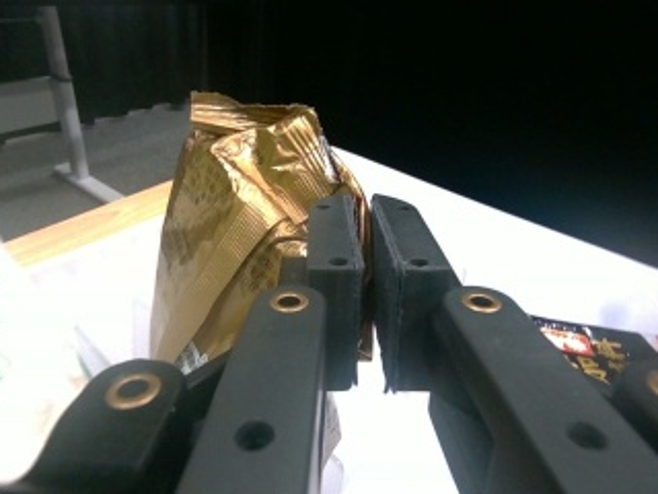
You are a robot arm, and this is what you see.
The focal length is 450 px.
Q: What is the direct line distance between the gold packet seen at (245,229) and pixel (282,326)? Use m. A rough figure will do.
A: 0.05 m.
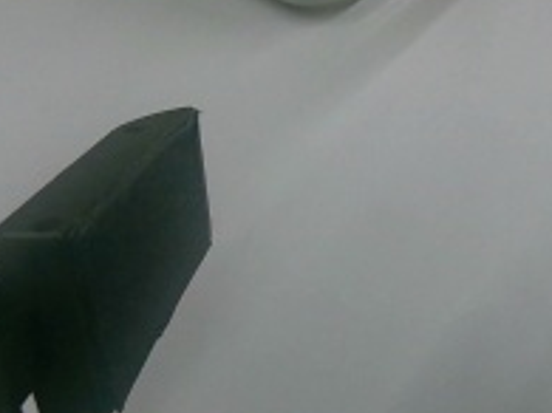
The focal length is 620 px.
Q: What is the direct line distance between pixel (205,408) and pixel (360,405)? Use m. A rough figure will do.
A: 0.04 m.
